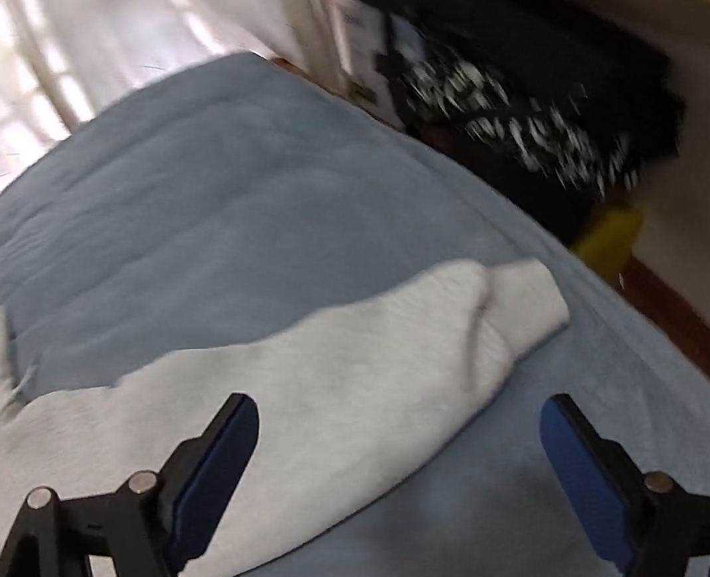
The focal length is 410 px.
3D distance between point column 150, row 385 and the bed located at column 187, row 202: 27.8cm.
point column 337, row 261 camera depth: 38.8cm.
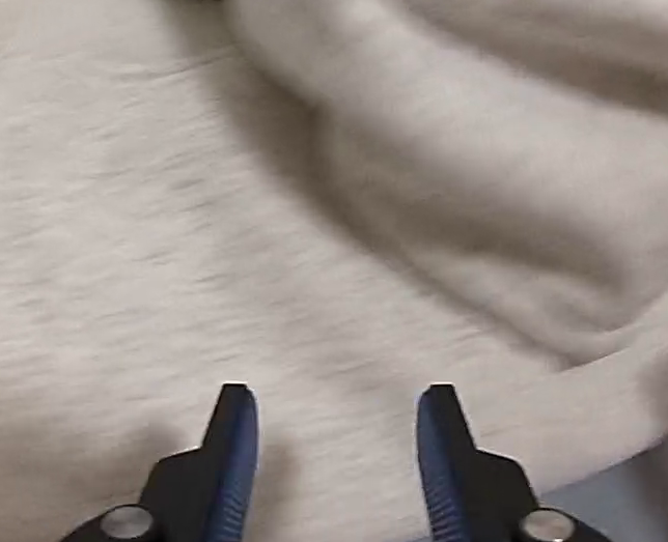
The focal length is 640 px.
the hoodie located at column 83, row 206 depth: 20.3cm.
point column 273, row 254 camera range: 21.9cm.
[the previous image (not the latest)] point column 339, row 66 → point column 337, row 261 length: 95.5cm.
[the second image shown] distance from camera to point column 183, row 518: 7.9cm.
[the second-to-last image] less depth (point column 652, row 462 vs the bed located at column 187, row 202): Point column 652, row 462.
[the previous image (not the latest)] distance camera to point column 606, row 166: 59.4cm.
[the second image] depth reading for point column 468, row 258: 22.2cm.
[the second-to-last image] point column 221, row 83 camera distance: 76.7cm.
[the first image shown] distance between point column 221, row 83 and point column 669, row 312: 123.8cm.
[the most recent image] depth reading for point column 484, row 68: 19.4cm.
